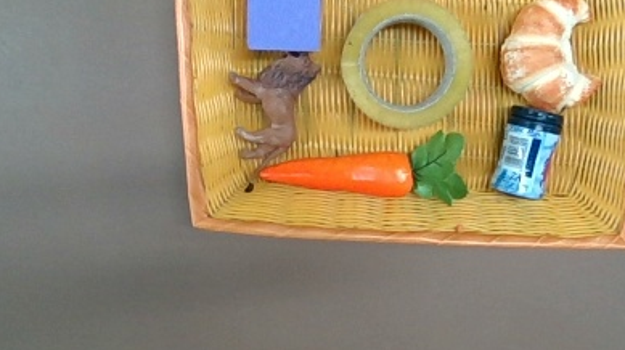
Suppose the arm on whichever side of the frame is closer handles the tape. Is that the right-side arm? yes
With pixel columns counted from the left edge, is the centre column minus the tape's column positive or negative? negative
